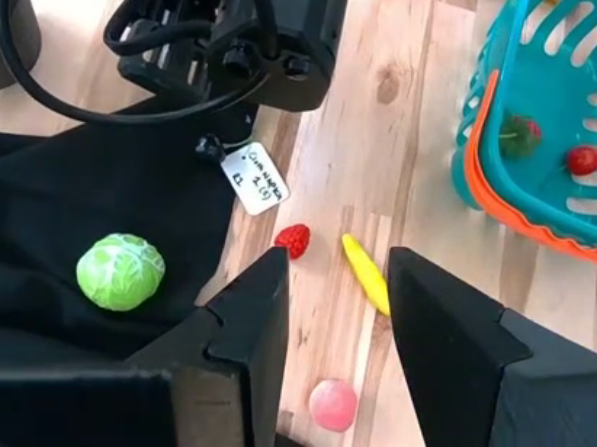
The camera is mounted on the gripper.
**Question:** gap between jaw tips and the pink ball near (333, 404) in centimeters?
**Answer:** 24.0 cm.

**Question:** gap between jaw tips and the white tag in centimeters?
**Answer:** 25.7 cm.

**Question:** gap between jaw tips and the lime-green ball near (121, 272) in centimeters?
**Answer:** 22.1 cm.

